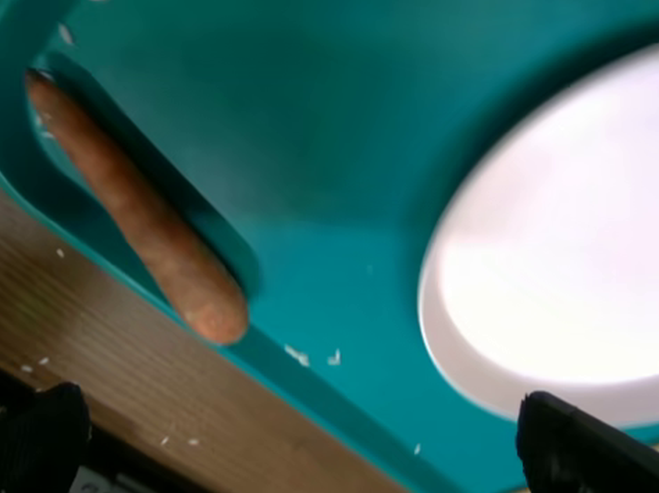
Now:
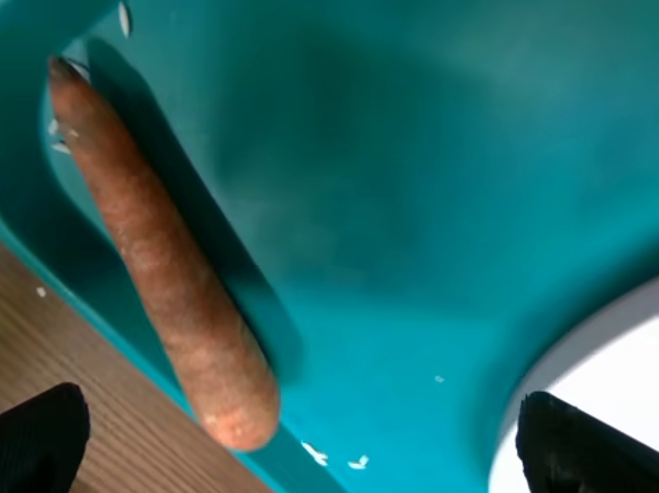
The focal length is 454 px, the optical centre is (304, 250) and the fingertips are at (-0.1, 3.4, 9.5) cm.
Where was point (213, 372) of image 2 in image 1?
[181, 277]
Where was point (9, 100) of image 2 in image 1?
[4, 104]
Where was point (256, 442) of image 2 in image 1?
[231, 333]
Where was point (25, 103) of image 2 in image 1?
[16, 105]
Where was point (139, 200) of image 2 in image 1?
[101, 156]
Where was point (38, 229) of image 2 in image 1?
[43, 195]
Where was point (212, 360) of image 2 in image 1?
[178, 267]
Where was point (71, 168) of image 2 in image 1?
[57, 148]
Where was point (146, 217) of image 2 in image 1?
[108, 167]
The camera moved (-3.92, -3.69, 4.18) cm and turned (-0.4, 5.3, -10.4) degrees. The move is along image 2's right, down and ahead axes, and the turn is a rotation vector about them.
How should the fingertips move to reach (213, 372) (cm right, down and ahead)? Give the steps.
Same point in image 1: (181, 277)
Lens distortion: small
Corrected for the turn = (181, 277) rotated by (0.4, -5.3, 10.4) degrees = (132, 247)
Parallax in y = 247 - 372 = -125 px
Pixels from centre = 247 - 250 = -3 px
Depth = (focal length × move down - pixels from centre × move ahead) / parallax = (454 × (-3.69) - (-3) × 4.18) / (-125) = (-1675.26 - (-12.54)) / (-125) = -1662.72 / (-125) = 13.3 cm
Right of the camera = (x - centre x) × depth / focal length = (213 - 304) × 13.3 / 454 = -2.7 cm
Down from the camera = (y - centre y) × depth / focal length = (372 - 250) × 13.3 / 454 = 3.6 cm
Offset = (right, down, depth) - fingertips = (-2.7, 3.6, 13.3) - (-0.1, 3.4, 9.5) = (-2.6, 0.2, 3.8) cm
Between the fingers? no
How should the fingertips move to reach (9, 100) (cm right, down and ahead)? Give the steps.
Same point in image 1: (4, 104)
Lens distortion: small
Corrected for the turn = (4, 104) rotated by (0.4, -5.3, 10.4) degrees = (-26, 31)
Parallax in y = 31 - 100 = -69 px
Pixels from centre = 31 - 250 = -219 px
Depth = (focal length × move down - pixels from centre × move ahead) / parallax = (454 × (-3.69) - (-219) × 4.18) / (-69) = (-1675.26 - (-915.42)) / (-69) = -759.84 / (-69) = 11.0 cm
Right of the camera = (x - centre x) × depth / focal length = (9 - 304) × 11.0 / 454 = -7.1 cm
Down from the camera = (y - centre y) × depth / focal length = (100 - 250) × 11.0 / 454 = -3.6 cm
Offset = (right, down, depth) - fingertips = (-7.1, -3.6, 11.0) - (-0.1, 3.4, 9.5) = (-7.0, -7.0, 1.5) cm
Between the fingers? no
